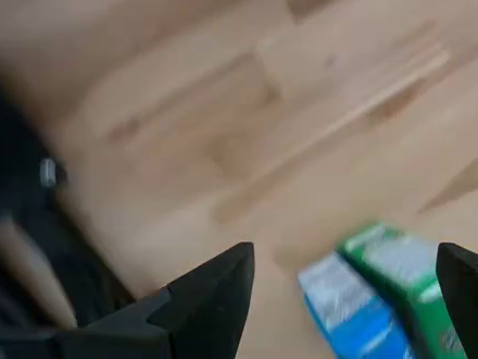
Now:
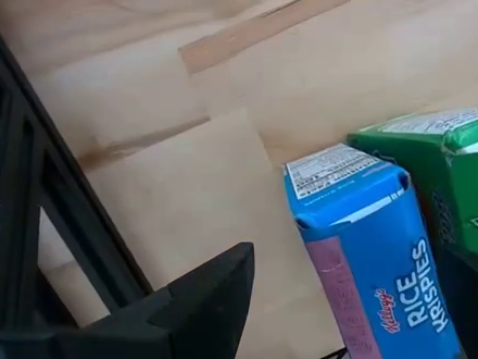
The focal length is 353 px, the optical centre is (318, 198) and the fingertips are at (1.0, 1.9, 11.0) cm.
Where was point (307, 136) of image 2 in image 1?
[308, 246]
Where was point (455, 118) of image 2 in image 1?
[415, 267]
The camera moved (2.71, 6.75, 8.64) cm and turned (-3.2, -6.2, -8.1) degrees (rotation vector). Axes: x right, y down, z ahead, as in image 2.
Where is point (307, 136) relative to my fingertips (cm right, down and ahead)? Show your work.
Match in image 1: (308, 246)
Lens distortion: small
Without the rotation = (308, 246) rotated by (3.2, 6.2, 8.1) degrees = (341, 227)
Disparity in y = 227 - 136 = 91 px
Pixels from centre = 227 - 198 = 29 px
Depth = (focal length * move down - pixels from centre * move ahead) / disparity = (353 * 6.75 - 29 * 8.64) / 91 = (2382.75 - 250.56) / 91 = 2132.19 / 91 = 23.4 cm
Right of the camera = (x - centre x) * depth / focal length = (307 - 318) * 23.4 / 353 = -0.7 cm
Down from the camera = (y - centre y) * depth / focal length = (136 - 198) * 23.4 / 353 = -4.1 cm
Offset = (right, down, depth) - fingertips = (-0.7, -4.1, 23.4) - (1.0, 1.9, 11.0) = (-1.7, -6.0, 12.4) cm
Between the fingers? no
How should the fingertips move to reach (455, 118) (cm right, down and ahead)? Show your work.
Match in image 1: (415, 267)
Lens distortion: small
Without the rotation = (415, 267) rotated by (3.2, 6.2, 8.1) degrees = (446, 265)
Disparity in y = 265 - 118 = 147 px
Pixels from centre = 265 - 198 = 67 px
Depth = (focal length * move down - pixels from centre * move ahead) / disparity = (353 * 6.75 - 67 * 8.64) / 147 = (2382.75 - 578.88) / 147 = 1803.87 / 147 = 12.3 cm
Right of the camera = (x - centre x) * depth / focal length = (455 - 318) * 12.3 / 353 = 4.8 cm
Down from the camera = (y - centre y) * depth / focal length = (118 - 198) * 12.3 / 353 = -2.8 cm
Offset = (right, down, depth) - fingertips = (4.8, -2.8, 12.3) - (1.0, 1.9, 11.0) = (3.8, -4.7, 1.3) cm
Between the fingers? no
